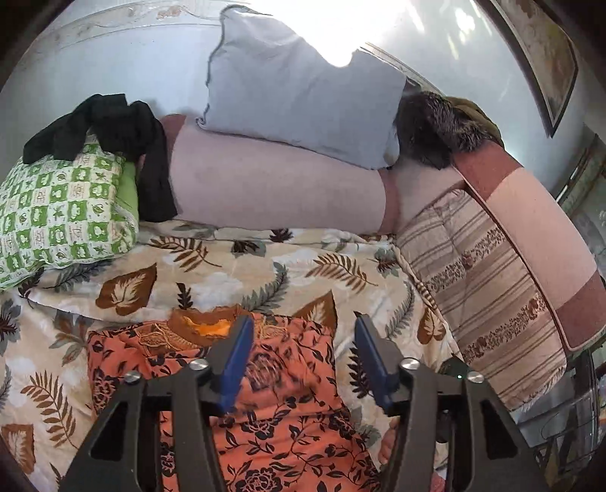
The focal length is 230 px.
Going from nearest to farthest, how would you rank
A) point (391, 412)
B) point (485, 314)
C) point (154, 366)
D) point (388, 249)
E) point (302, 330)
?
point (391, 412)
point (154, 366)
point (302, 330)
point (485, 314)
point (388, 249)

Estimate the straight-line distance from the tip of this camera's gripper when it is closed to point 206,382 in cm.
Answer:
6.9

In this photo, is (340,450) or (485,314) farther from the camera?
(485,314)

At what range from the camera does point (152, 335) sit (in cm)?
32.7

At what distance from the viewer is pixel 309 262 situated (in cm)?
58.7

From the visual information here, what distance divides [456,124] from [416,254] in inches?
19.37

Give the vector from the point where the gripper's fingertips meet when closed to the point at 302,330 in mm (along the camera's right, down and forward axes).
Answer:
(1, 108, 325)

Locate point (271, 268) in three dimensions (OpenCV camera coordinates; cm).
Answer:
(-7.1, 1.9, 53.3)

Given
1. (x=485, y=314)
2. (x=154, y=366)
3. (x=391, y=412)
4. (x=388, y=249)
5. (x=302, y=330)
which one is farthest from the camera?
(x=388, y=249)

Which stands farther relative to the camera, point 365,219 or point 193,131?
point 365,219

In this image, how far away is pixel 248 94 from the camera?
45.1 centimetres

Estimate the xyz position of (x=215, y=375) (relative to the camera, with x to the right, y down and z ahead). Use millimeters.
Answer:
(-32, 43, 74)

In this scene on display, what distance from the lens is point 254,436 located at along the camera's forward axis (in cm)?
28.9

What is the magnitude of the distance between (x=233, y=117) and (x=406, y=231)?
0.650 metres

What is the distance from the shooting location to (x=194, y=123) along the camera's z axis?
50.2cm

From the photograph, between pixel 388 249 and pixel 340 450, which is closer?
pixel 340 450

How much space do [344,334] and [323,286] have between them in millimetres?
127

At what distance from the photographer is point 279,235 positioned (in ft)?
1.957

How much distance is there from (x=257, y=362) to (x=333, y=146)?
594mm

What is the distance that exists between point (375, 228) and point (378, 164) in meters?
0.225

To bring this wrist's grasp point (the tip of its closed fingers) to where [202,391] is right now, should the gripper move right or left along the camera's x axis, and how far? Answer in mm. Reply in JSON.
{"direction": "left", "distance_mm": 35}

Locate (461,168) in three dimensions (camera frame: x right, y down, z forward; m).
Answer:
(0.575, -0.332, 0.646)

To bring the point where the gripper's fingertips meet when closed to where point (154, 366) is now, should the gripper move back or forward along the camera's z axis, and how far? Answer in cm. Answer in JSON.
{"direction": "forward", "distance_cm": 15.8}

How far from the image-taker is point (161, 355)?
316 millimetres

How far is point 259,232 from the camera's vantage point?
58.1cm

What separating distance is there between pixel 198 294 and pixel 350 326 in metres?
0.339

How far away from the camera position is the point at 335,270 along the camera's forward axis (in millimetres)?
604
